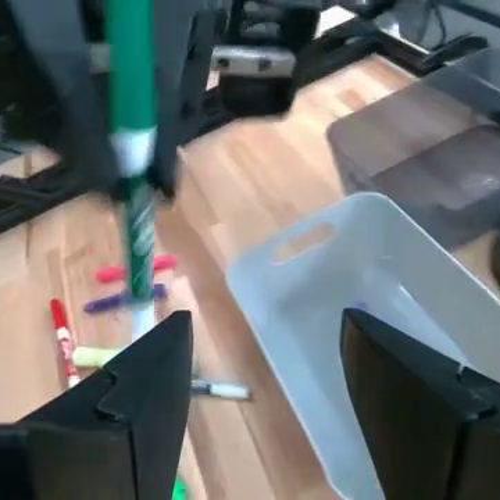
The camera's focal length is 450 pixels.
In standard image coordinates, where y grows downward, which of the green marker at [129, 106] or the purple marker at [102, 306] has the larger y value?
the purple marker
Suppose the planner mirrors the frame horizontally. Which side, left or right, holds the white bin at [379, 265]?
left
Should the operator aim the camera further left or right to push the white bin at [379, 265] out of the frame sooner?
left
